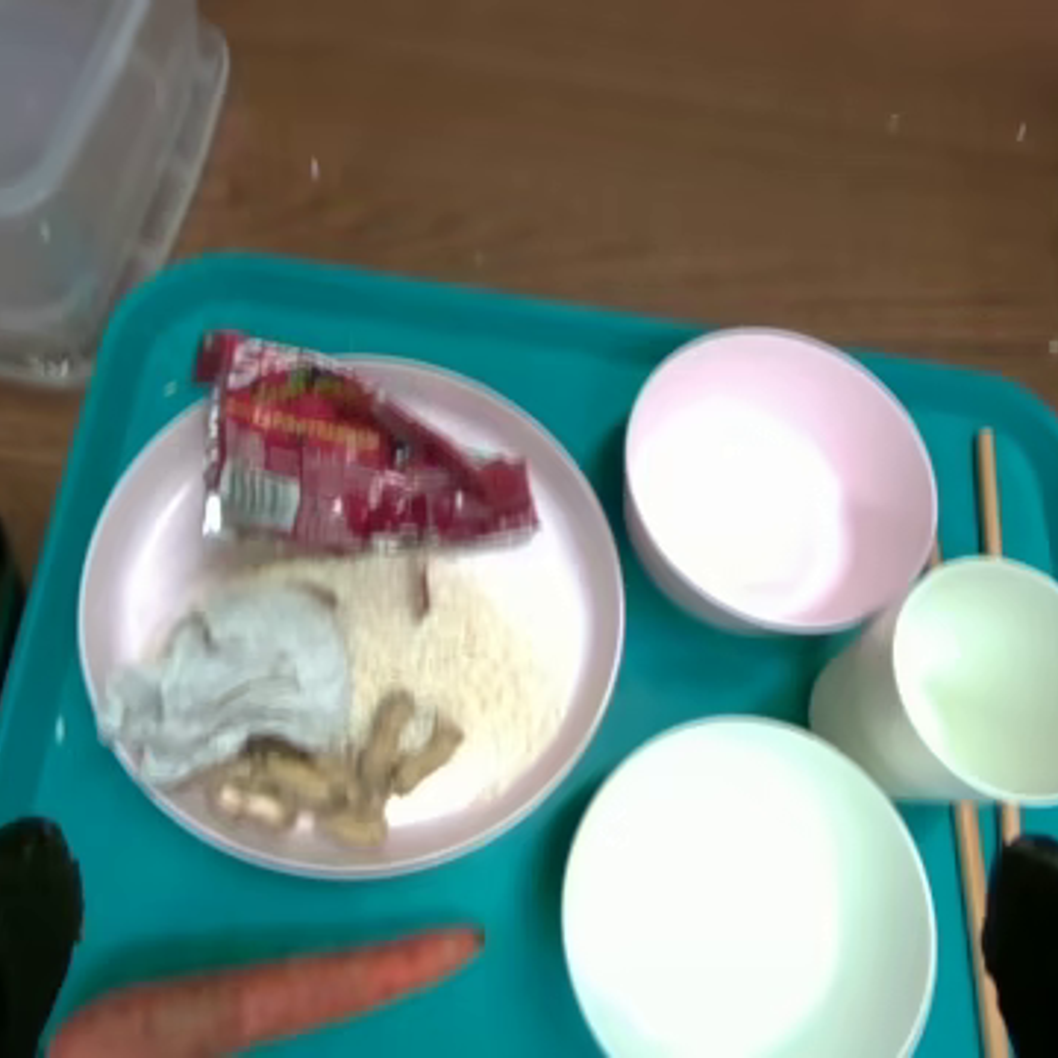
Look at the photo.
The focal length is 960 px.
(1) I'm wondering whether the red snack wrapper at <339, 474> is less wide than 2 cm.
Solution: no
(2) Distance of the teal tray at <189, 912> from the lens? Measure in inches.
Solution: ~11.9 in
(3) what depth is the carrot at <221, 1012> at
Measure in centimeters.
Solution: ~27.4 cm
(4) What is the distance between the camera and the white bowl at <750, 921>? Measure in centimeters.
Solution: ~32.8 cm
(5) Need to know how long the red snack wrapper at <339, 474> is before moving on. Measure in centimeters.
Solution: ~10.9 cm
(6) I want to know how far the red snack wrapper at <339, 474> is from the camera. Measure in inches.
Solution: ~13.7 in
